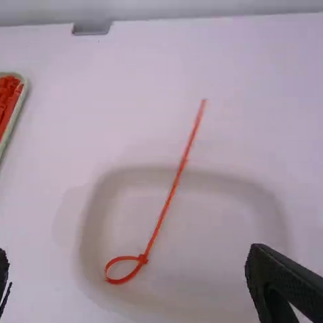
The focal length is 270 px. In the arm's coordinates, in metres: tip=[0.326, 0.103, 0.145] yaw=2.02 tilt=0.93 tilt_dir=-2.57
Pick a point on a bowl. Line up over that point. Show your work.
Bowl: pixel (226, 229)
Where the gripper would land: (159, 282)
Error right in the picture ≈ 0.070 m
Error up in the picture ≈ 0.048 m
Picture right, in the arm's axes = (cos(yaw), sin(yaw)) = (cos(2.02), sin(2.02)) = (-0.434, 0.901)
Picture up, in the arm's axes = (-sin(yaw), cos(yaw)) = (-0.901, -0.434)
Move = error right * picture right + error up * picture up = 0.070 * (-0.434, 0.901) + 0.048 * (-0.901, -0.434) = (-0.074, 0.042) m
Goal = tip + move = (0.326, 0.103) + (-0.074, 0.042) = (0.252, 0.145) m
Distance to move = sqrt((-0.074)^2 + 0.042^2) = 0.085 m
Lined up before the move (within 0.02 m)? 0.085 >= 0.02, so no
